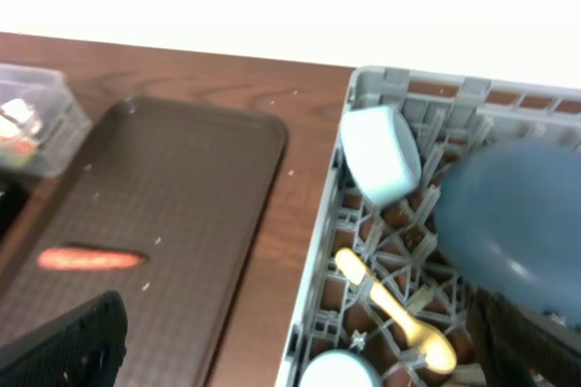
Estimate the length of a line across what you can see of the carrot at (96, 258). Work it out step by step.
Real size ≈ 13.1 cm
Edge pixels: (38, 258), (143, 258)
Size in pixels = 143 - 38 = 105 px
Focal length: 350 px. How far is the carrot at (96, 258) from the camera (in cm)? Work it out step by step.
Distance from the camera = focal length · real size / size in pixels = 350 · 13.1 / 105 = 43.7 cm
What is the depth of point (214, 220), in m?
0.46
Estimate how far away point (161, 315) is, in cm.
40.7
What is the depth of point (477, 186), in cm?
34.7
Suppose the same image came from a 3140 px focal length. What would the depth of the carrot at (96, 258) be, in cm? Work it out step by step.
Distance from the camera = focal length · real size / size in pixels = 3140 · 13.1 / 105 = 391.8 cm
